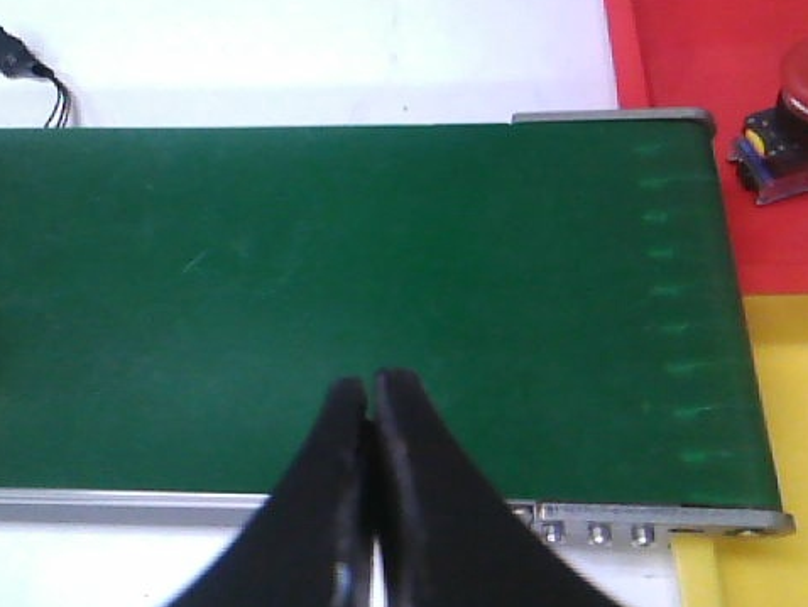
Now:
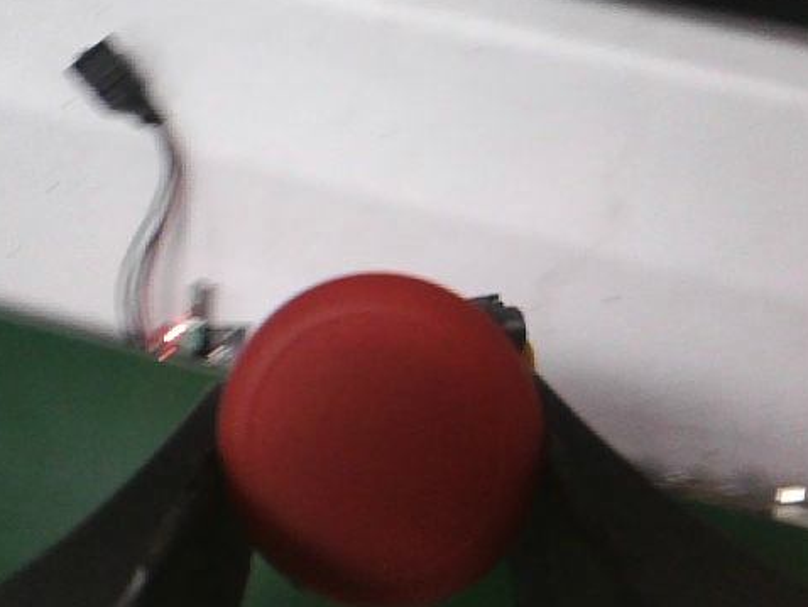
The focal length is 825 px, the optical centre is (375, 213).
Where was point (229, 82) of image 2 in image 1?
[98, 44]
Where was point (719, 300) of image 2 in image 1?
[474, 95]
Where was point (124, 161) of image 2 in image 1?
[23, 106]
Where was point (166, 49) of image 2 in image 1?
[47, 34]
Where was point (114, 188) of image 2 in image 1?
[17, 124]
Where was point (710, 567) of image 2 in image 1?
on the gripper
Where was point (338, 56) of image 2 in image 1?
[177, 13]
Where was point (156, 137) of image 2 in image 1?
[46, 87]
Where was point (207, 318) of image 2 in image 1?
hidden
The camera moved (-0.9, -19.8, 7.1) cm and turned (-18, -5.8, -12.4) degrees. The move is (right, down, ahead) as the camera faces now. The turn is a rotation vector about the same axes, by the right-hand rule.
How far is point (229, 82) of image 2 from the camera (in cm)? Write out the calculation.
In image 1: (98, 44)
Lens distortion: small
Without the rotation = (98, 44) rotated by (18, 5.8, 12.4) degrees = (234, -300)
Parallax in y = -300 - 82 = -382 px
Pixels from centre = -300 - 213 = -513 px
Depth = (focal length × move down - pixels from centre × move ahead) / parallax = (825 × (-19.8) - (-513) × 7.1) / (-382) = (-16335 - (-3642.3)) / (-382) = -12692.7 / (-382) = 33.2 cm
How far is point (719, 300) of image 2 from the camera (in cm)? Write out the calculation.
In image 1: (474, 95)
Lens distortion: small
Without the rotation = (474, 95) rotated by (18, 5.8, 12.4) degrees = (631, -157)
Parallax in y = -157 - 300 = -457 px
Pixels from centre = -157 - 213 = -370 px
Depth = (focal length × move down - pixels from centre × move ahead) / parallax = (825 × (-19.8) - (-370) × 7.1) / (-457) = (-16335 - (-2627)) / (-457) = -13708 / (-457) = 30.0 cm
